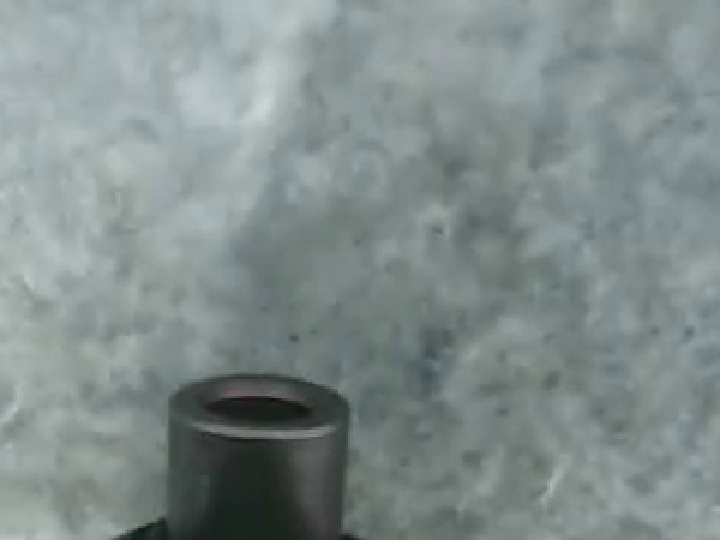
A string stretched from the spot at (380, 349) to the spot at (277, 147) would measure 2.6 cm.
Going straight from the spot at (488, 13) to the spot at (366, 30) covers 1.3 cm.
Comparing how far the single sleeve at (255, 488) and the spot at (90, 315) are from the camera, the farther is the spot at (90, 315).
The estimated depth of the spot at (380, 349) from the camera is 12.6 cm.
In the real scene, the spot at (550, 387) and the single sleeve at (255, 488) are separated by 4.1 cm, point to point.
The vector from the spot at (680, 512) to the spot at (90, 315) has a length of 7.4 cm.
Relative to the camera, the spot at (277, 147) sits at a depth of 12.3 cm.
